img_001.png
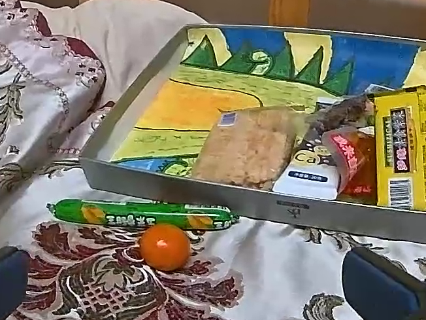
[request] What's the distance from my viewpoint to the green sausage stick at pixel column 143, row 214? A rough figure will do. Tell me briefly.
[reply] 36 cm or so.
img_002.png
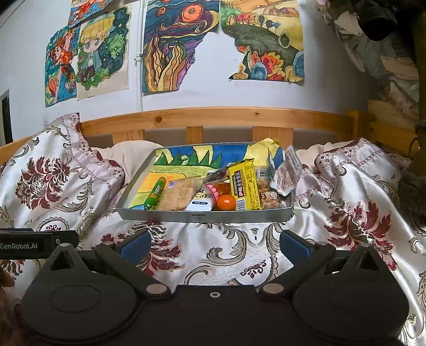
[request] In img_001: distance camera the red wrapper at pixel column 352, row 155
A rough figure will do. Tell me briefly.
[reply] 32 cm from the camera.
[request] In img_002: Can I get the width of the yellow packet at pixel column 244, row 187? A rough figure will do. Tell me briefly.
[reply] Best guess: 5 cm.
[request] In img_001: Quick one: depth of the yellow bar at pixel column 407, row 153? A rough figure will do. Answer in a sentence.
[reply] It's 33 cm away.
